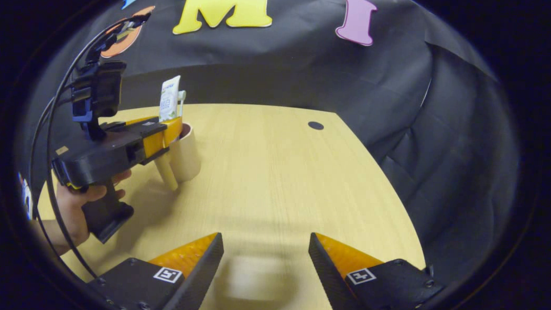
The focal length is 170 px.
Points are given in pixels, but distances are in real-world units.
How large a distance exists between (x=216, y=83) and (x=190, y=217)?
52.9 cm

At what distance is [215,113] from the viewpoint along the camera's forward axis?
21.33 inches

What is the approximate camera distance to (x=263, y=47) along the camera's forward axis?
1.538 ft

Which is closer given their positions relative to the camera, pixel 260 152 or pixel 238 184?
pixel 238 184

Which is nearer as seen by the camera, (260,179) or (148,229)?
(148,229)

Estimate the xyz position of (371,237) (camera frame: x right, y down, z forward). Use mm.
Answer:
(176, 157, 237)

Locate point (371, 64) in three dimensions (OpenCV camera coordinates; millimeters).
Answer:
(369, -407, 499)

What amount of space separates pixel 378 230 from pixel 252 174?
0.28 metres

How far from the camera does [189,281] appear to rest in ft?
0.19

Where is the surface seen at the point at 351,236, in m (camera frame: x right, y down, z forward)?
(0.132, 0.148, 0.239)

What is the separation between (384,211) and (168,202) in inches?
16.59

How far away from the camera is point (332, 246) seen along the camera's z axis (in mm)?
112

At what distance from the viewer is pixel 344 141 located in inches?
19.00

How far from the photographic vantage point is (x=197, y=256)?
0.09 m

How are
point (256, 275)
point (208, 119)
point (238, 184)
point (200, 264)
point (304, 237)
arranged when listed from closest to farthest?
1. point (200, 264)
2. point (256, 275)
3. point (304, 237)
4. point (238, 184)
5. point (208, 119)

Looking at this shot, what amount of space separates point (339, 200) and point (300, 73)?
489 millimetres

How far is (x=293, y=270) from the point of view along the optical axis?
184 mm

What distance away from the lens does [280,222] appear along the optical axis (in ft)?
0.82

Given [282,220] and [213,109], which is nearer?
[282,220]

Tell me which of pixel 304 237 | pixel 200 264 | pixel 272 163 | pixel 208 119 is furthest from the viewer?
pixel 208 119

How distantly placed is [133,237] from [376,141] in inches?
36.98

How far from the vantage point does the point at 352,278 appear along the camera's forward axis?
0.06 m

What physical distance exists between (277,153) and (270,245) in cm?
23.1
